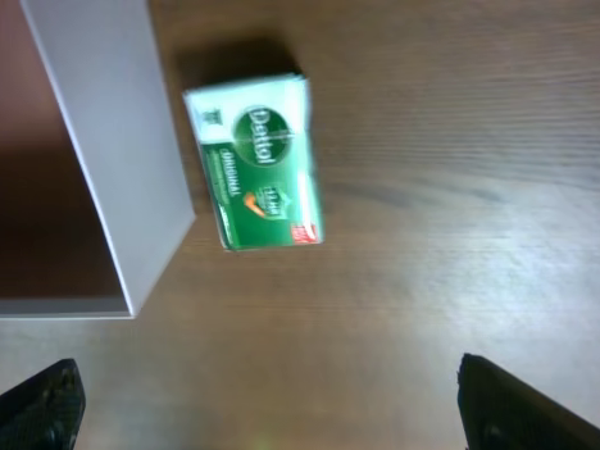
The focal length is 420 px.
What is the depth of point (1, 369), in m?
0.36
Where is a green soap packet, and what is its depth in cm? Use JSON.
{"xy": [248, 114], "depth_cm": 19.0}
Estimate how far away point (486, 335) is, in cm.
26.8
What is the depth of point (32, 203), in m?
0.27
